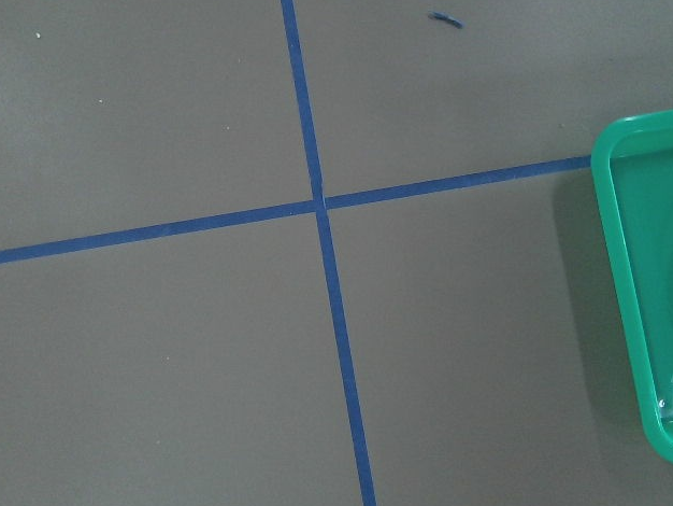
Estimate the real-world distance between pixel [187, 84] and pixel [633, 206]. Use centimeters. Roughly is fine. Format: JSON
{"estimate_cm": 38}
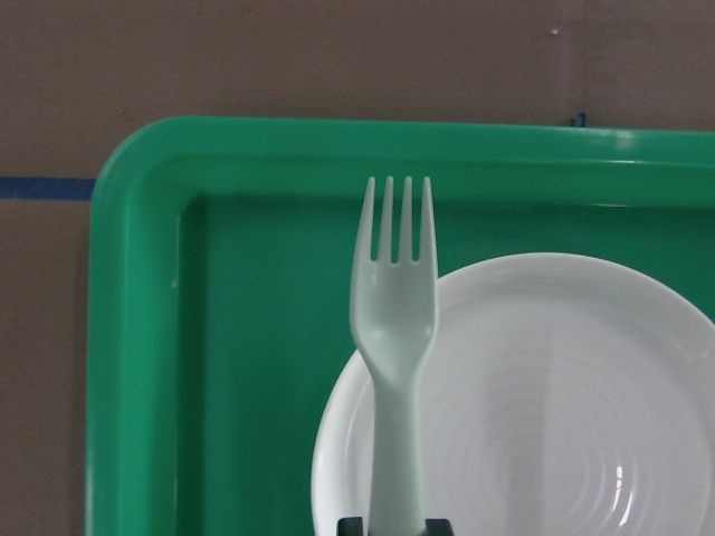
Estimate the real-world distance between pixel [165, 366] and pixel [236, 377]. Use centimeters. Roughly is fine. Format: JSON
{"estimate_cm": 3}
